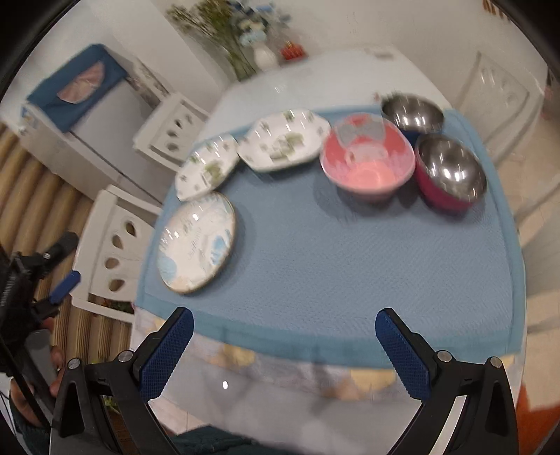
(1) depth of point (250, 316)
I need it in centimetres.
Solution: 29.7
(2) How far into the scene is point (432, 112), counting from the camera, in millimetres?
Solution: 259
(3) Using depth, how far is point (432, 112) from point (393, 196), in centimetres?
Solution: 19.9
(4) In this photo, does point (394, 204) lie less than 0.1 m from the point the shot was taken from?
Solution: No.
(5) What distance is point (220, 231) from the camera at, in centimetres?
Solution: 36.5
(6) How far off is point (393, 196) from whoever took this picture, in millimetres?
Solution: 284
